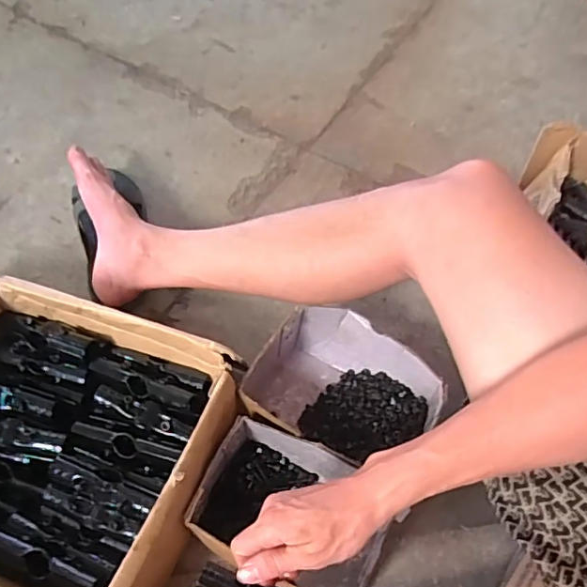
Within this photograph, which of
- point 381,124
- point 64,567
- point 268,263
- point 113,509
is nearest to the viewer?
point 64,567

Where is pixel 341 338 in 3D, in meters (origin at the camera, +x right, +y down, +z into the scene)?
(0.058, 0.064, 0.706)

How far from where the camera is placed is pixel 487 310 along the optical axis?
515 mm

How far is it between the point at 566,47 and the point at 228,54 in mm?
582

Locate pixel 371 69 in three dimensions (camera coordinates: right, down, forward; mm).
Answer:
(126, -358, 1060)

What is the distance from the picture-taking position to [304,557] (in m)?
0.399

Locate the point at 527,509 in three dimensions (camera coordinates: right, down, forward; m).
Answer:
(0.194, 0.183, 0.451)

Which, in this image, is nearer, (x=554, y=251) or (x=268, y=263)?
(x=554, y=251)

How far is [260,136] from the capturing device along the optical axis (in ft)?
3.147

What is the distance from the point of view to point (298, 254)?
25.19 inches

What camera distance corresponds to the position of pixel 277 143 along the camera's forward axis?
3.137 feet

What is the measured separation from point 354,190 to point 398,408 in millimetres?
387

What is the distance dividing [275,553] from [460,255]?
1.025ft

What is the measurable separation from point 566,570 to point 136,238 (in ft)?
1.905

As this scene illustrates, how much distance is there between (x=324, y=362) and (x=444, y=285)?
0.764ft

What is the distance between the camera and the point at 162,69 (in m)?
1.040

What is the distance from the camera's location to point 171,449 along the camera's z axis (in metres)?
0.581

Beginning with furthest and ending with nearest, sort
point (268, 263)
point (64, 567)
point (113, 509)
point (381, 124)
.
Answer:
point (381, 124)
point (268, 263)
point (113, 509)
point (64, 567)

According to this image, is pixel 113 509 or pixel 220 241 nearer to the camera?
pixel 113 509

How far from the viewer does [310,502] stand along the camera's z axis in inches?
16.27

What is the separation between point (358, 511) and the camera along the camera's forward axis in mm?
407

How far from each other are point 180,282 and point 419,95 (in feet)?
1.804

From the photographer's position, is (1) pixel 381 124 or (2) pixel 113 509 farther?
(1) pixel 381 124
